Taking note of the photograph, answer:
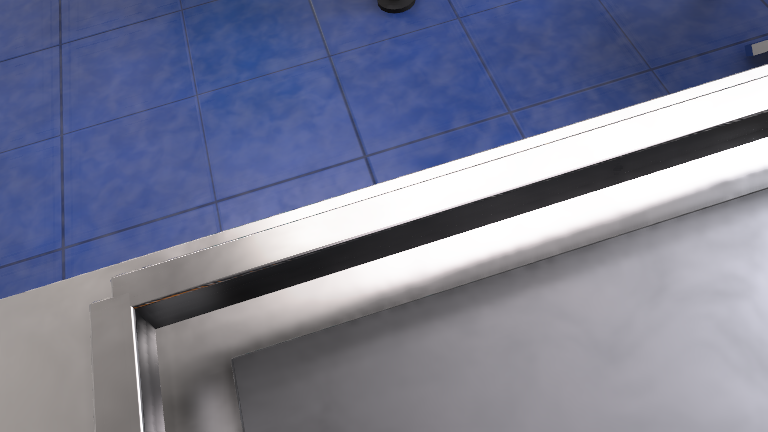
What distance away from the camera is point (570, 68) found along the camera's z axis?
4.466 ft

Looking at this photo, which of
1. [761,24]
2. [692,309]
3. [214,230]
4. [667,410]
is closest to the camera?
[667,410]

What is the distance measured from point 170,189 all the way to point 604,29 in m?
0.957

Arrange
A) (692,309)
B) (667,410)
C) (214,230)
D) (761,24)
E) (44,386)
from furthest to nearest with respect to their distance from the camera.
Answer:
(761,24), (214,230), (44,386), (692,309), (667,410)

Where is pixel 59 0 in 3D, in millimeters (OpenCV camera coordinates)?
(-825, -548, 1694)

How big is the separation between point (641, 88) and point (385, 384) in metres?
1.115

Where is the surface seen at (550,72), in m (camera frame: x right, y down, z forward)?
(0.341, -0.293, 1.362)

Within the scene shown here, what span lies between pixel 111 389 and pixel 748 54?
1.342m

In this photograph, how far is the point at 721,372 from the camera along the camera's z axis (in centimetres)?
36.1

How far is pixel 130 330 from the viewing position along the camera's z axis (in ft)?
1.158

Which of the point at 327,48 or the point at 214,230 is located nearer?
the point at 214,230

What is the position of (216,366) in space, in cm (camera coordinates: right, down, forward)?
(-10.3, 9.2, 40.8)

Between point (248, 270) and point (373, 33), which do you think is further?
point (373, 33)

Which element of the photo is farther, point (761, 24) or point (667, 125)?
point (761, 24)

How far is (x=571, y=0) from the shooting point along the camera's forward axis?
4.825ft

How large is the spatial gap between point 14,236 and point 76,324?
1002 mm

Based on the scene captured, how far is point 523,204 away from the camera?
0.388 metres

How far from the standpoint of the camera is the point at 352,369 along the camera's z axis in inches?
15.21

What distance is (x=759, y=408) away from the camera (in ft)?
1.143

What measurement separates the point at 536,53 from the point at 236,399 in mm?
1170

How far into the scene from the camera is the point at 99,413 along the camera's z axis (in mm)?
329

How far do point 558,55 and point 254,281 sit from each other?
116.3cm

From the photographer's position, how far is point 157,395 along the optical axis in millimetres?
355
